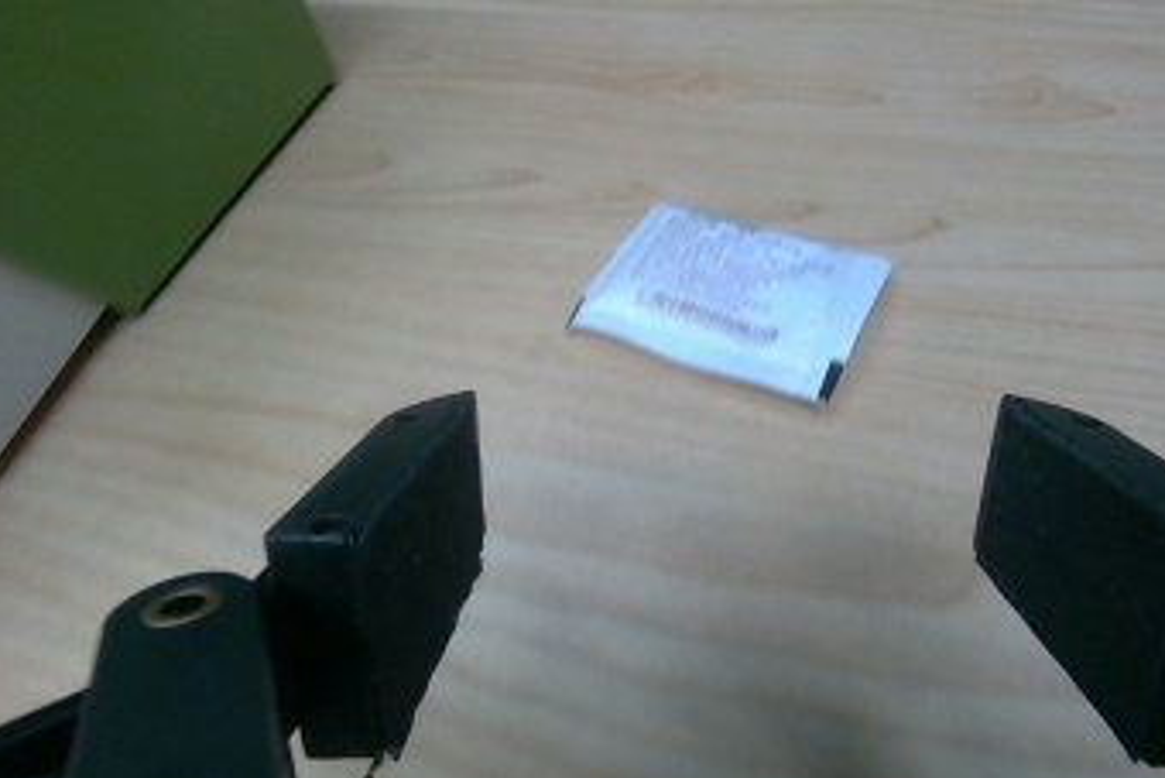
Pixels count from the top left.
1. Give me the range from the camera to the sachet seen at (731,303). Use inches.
about 7.0 in
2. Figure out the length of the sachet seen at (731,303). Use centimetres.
about 6.4 cm
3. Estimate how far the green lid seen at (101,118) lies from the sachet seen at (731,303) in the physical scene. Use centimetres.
about 15.9 cm
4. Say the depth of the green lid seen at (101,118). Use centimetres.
about 17.8 cm
